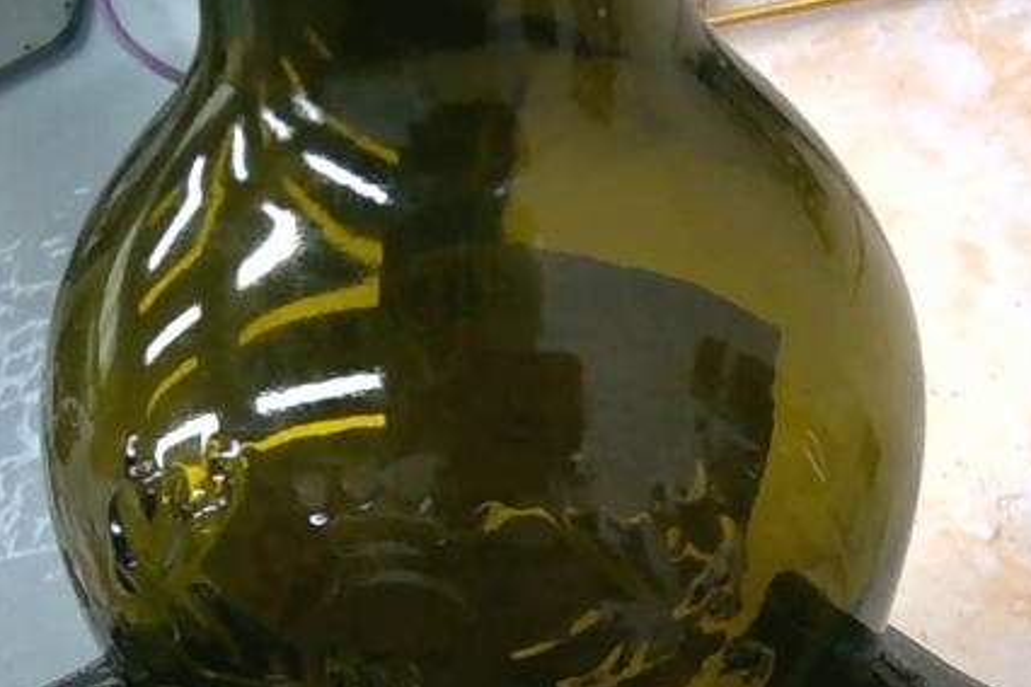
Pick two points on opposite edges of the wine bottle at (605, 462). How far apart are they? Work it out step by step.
Real size ≈ 7.4 cm
Edges: (49, 462), (918, 462)
Apparent size = 918 - 49 = 869 px
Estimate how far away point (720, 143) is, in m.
0.078
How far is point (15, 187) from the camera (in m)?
0.630
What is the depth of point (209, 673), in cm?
8.3
